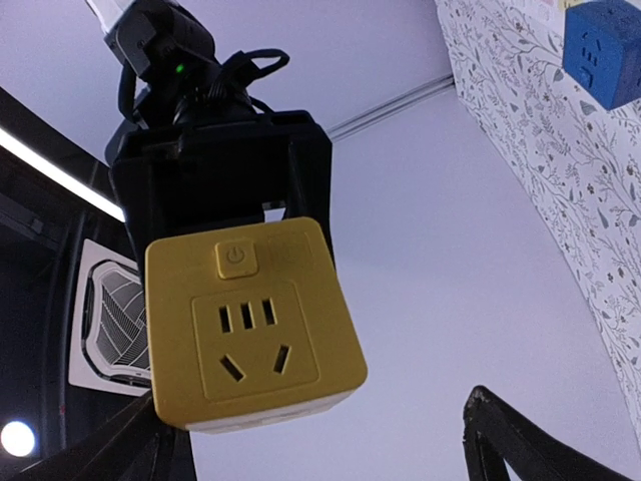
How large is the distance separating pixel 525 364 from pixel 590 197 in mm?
314

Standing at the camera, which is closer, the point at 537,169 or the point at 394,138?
the point at 537,169

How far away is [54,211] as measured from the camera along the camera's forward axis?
188.9 cm

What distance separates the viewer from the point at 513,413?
7.2 centimetres

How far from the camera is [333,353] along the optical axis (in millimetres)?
90

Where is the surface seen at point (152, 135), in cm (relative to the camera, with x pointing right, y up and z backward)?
(-8.1, 4.9, -14.9)

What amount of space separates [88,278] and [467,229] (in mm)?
2067

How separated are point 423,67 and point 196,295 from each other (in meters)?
0.903

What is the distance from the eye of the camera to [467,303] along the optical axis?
0.607m

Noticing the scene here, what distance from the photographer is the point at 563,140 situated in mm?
393

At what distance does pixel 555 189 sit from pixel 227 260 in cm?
59.1

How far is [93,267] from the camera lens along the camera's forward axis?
1.825 metres

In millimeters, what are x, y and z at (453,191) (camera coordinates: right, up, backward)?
(302, 97, -718)

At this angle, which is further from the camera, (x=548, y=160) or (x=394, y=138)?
(x=394, y=138)

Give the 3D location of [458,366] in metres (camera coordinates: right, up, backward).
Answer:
(0.260, -0.242, -0.566)

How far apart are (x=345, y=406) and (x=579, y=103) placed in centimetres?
65.1

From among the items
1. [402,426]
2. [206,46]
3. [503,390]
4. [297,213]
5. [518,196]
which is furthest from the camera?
[518,196]

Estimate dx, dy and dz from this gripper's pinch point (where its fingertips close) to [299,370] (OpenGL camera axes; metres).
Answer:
(-0.005, 0.017, 0.006)

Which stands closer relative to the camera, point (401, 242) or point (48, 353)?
point (401, 242)

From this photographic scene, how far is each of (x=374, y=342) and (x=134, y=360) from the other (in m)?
1.767

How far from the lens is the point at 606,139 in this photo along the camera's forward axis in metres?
0.286

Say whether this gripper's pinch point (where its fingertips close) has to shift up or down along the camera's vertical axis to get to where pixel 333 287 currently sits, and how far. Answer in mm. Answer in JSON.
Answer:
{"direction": "up", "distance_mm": 37}

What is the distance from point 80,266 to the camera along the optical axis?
5.755ft

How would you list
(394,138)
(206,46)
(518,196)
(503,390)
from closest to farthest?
(206,46) → (503,390) → (518,196) → (394,138)

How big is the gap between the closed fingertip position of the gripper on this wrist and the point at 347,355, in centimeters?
2.1

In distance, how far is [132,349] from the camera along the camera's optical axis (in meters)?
1.815

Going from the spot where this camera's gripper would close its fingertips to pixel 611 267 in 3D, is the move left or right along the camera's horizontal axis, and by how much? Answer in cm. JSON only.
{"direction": "right", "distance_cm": 42.8}
